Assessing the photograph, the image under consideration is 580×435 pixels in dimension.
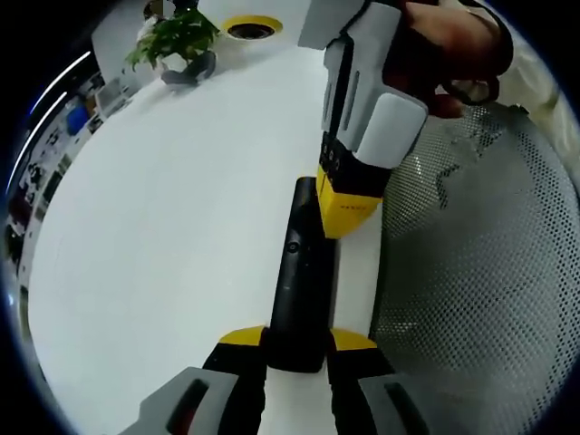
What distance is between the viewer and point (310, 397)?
0.337 feet

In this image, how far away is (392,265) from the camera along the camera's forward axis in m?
0.15

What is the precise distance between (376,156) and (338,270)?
99 millimetres

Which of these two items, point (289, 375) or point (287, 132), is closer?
point (289, 375)

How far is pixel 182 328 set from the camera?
124 mm

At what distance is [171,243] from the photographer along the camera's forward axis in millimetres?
156

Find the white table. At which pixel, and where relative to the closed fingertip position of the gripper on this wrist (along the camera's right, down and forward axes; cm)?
(153, 235), offset (-15.2, -4.9, 3.6)

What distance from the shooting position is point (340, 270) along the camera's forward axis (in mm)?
145

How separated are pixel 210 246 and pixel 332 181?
0.12 metres

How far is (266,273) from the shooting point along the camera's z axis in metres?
0.14

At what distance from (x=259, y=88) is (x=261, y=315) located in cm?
38.4

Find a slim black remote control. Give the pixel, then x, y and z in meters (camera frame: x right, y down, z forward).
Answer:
(298, 263), at (-0.001, 0.022, 0.139)

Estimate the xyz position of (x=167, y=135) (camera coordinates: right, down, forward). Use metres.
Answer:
(-0.227, -0.169, 0.239)

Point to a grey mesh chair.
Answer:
(481, 272)

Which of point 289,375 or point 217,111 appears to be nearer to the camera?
point 289,375

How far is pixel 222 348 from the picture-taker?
0.08 meters

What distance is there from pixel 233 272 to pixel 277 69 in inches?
19.46

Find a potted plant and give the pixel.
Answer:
(177,40)

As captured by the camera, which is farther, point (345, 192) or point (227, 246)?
point (227, 246)

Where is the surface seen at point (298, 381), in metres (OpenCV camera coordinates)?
(-0.001, 0.108, 0.109)

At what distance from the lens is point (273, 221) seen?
6.45 inches
